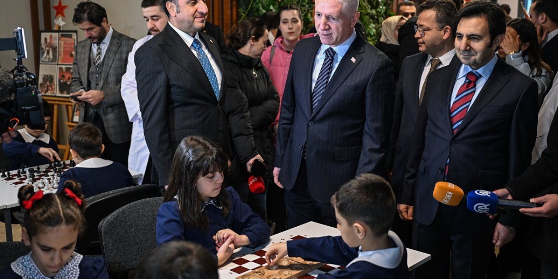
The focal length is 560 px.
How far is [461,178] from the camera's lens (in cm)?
263

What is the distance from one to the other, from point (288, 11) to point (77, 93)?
193 centimetres

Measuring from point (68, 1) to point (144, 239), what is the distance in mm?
5033

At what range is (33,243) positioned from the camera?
6.61 ft

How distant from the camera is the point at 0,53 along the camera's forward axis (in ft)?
21.1

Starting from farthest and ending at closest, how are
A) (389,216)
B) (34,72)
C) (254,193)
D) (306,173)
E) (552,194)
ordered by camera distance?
1. (34,72)
2. (254,193)
3. (306,173)
4. (552,194)
5. (389,216)

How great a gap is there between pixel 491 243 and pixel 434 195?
678mm

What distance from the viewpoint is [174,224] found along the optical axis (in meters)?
2.27

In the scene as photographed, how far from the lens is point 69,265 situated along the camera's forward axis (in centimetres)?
204

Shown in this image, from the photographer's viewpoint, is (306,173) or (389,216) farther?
(306,173)

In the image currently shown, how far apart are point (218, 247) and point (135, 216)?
17.8 inches

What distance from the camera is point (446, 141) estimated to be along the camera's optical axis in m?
2.66

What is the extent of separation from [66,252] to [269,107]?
7.48 feet

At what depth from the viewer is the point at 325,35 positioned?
9.10ft

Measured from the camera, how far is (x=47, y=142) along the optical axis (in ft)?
14.8

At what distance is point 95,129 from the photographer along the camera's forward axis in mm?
3457

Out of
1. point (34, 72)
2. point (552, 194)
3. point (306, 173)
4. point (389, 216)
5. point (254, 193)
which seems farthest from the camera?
point (34, 72)

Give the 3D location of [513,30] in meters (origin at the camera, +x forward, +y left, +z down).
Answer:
(4.21, -1.75, -0.81)

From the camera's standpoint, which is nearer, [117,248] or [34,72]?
[117,248]

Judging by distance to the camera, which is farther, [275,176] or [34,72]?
[34,72]

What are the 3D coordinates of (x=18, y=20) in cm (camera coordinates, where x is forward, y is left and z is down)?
(660, 305, -139)

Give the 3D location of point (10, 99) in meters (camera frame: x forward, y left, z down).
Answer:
(2.30, 1.10, -0.17)

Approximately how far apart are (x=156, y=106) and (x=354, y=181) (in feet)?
4.56
